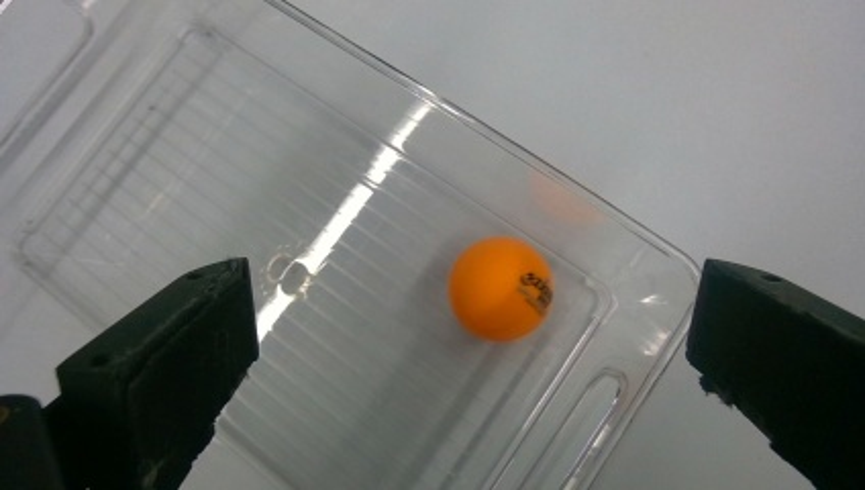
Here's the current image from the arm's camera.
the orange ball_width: 1.5 inches
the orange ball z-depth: 6.4 inches
